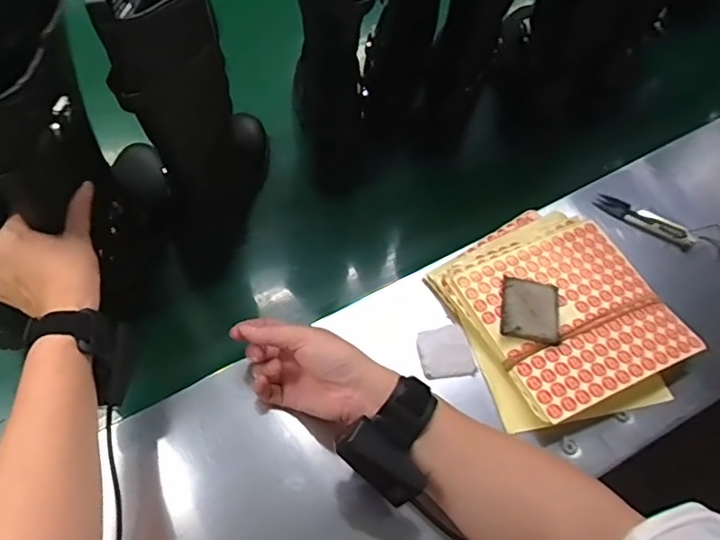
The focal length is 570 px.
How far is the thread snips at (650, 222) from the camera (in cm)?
62.6
